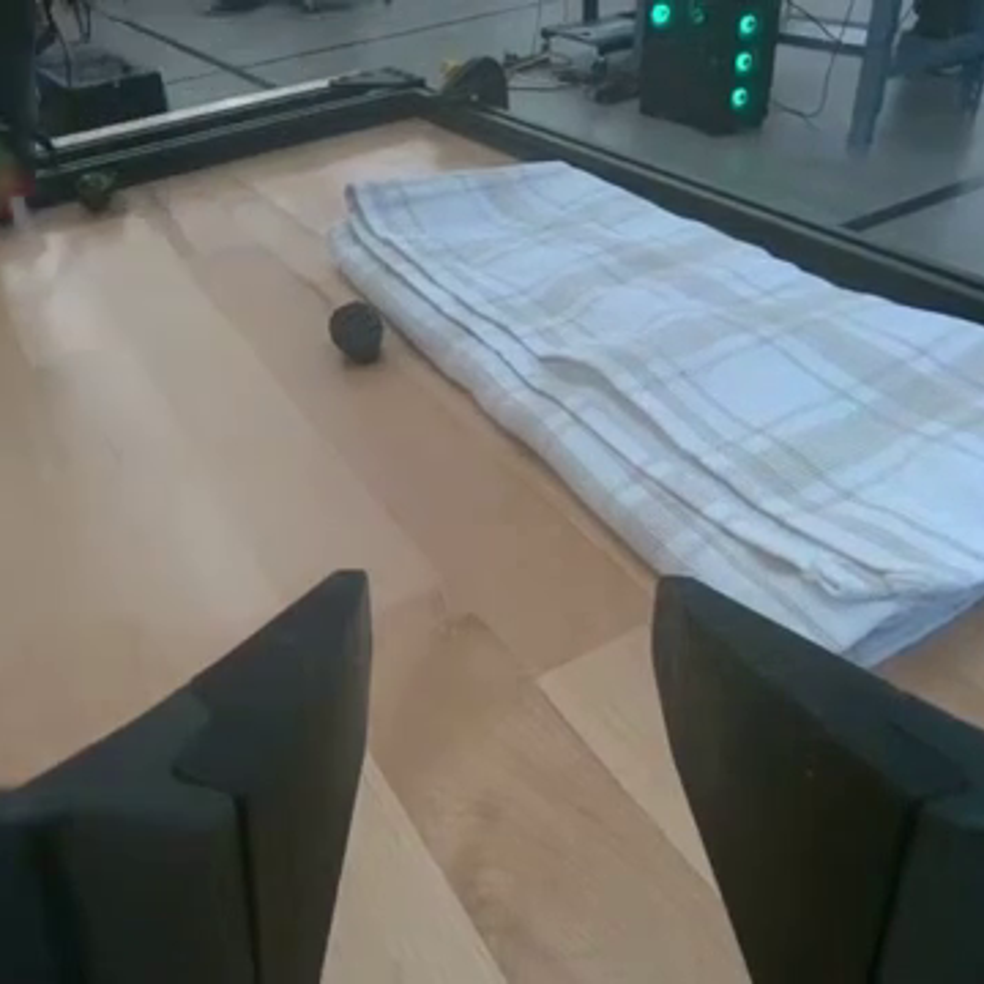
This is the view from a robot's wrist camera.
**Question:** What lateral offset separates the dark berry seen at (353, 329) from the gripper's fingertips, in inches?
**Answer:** Left by 1.6in.

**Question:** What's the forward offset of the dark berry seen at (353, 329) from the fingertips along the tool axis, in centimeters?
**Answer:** 29.4cm.

